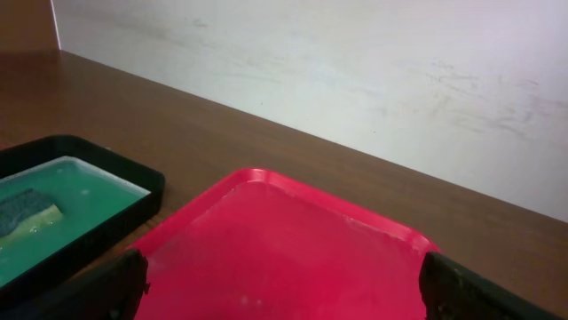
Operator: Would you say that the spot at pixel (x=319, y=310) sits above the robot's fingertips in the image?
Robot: No.
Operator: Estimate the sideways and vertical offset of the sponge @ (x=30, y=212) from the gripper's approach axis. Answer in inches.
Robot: 10.1 inches to the left, then 3.9 inches down.
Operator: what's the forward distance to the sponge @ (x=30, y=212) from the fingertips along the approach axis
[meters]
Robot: Approximately 0.167 meters.
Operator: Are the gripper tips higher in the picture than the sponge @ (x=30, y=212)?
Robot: No.
